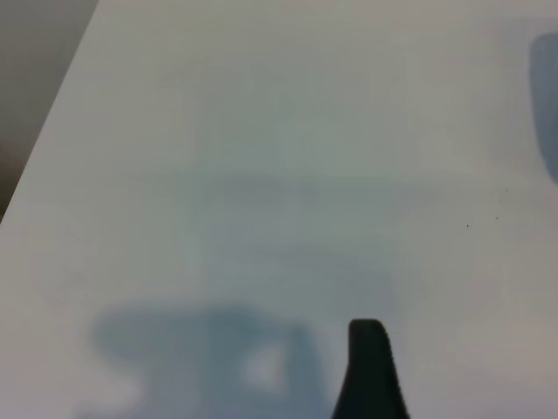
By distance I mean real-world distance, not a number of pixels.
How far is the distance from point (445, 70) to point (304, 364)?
0.211 m

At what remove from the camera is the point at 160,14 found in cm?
32.8

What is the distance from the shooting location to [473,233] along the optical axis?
0.794 ft

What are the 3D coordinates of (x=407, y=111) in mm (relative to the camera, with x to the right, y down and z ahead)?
(77, -54, 284)

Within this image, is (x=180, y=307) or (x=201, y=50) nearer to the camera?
(x=180, y=307)

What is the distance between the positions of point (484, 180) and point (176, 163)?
0.583ft

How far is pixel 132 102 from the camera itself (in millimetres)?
287

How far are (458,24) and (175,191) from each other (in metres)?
0.232

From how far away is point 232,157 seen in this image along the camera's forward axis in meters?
0.266

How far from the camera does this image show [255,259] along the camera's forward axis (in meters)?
0.234

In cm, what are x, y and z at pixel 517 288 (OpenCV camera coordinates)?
(11.7, 4.5, 22.7)

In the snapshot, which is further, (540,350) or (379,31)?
(379,31)

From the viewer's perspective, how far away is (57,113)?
0.282 m

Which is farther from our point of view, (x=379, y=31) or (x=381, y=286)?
(x=379, y=31)

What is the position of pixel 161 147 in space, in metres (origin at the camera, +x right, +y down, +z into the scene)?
(-0.073, -0.030, 0.269)

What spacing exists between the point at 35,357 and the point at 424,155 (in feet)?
0.747

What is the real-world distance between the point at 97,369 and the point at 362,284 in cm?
13.0

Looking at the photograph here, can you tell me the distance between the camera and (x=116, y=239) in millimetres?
239

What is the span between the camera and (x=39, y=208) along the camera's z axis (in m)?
0.248

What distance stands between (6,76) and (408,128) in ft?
1.407

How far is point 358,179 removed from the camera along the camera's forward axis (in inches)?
10.18
